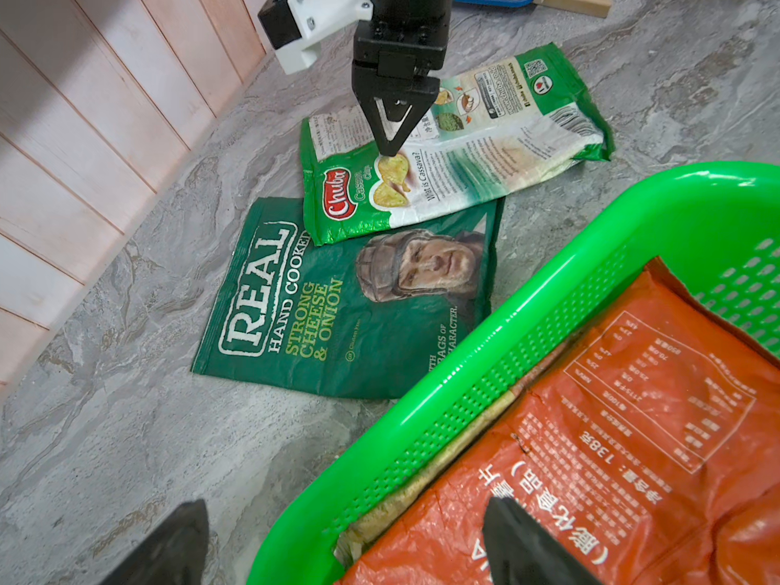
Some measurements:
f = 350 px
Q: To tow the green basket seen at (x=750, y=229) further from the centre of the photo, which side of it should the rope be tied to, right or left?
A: Right.
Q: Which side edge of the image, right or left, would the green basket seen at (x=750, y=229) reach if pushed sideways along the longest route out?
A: Left.
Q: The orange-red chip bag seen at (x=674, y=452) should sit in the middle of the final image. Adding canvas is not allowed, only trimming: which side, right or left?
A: Left.
